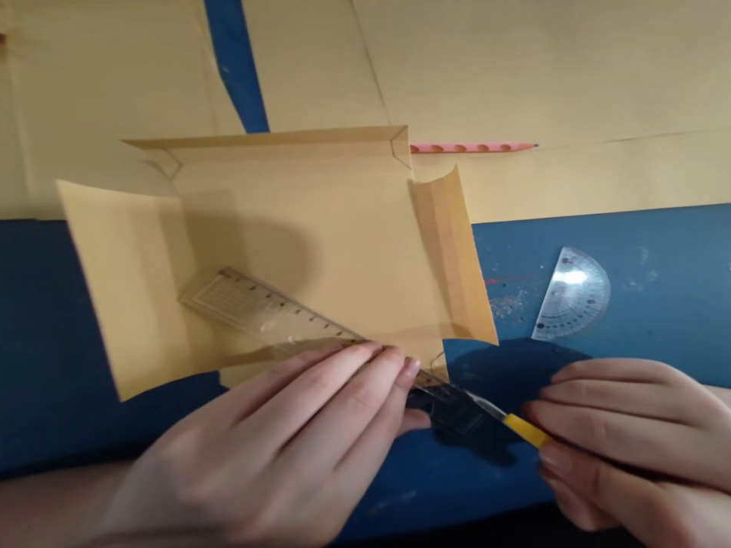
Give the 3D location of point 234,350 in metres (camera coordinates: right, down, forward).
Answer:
(-0.073, 0.059, 0.169)

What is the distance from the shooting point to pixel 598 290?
135 millimetres

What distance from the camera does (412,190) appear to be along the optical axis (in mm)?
151

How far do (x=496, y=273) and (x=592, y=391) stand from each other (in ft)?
0.311

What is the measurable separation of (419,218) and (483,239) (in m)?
0.046

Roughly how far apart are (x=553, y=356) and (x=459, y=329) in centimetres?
7.8

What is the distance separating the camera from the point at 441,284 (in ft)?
0.486

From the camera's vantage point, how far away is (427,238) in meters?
0.149

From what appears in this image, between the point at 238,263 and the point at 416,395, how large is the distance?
0.508 feet

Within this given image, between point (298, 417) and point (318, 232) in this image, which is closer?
point (298, 417)

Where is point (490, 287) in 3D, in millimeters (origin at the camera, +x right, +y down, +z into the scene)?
(83, 12, 147)

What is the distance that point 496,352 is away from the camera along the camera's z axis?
0.147m

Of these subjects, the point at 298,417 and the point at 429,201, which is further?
the point at 429,201

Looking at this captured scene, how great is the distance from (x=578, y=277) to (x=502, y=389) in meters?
0.117

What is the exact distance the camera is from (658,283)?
130 mm

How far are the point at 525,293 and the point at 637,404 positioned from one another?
90mm

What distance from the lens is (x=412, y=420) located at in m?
0.139

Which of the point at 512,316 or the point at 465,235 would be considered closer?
the point at 465,235

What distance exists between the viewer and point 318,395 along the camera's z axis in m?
0.109

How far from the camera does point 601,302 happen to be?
0.134 m

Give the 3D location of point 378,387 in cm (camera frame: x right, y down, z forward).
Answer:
(0.6, 6.9, 11.4)
